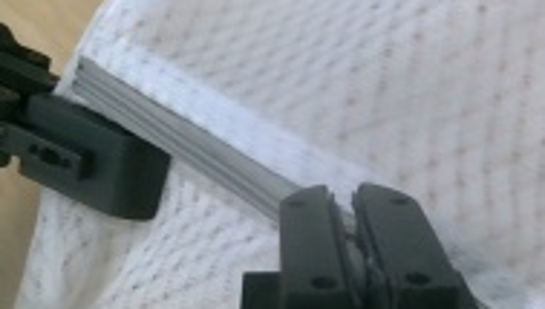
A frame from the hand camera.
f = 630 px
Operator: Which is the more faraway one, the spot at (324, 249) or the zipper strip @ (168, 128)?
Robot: The zipper strip @ (168, 128), it's more distant.
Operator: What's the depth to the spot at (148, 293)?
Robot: Depth: 0.155 meters.
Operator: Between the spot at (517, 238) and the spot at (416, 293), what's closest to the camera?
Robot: The spot at (416, 293) is the nearer one.
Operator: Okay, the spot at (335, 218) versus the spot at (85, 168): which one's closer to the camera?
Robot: The spot at (335, 218) is closer.
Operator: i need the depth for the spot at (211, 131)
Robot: 0.138 meters.
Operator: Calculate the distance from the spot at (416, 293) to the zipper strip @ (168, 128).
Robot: About 0.089 meters, straight-line.
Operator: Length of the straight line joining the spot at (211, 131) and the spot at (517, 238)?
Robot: That's roughly 0.067 meters.
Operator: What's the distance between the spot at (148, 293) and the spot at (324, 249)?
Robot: Roughly 0.084 meters in a straight line.
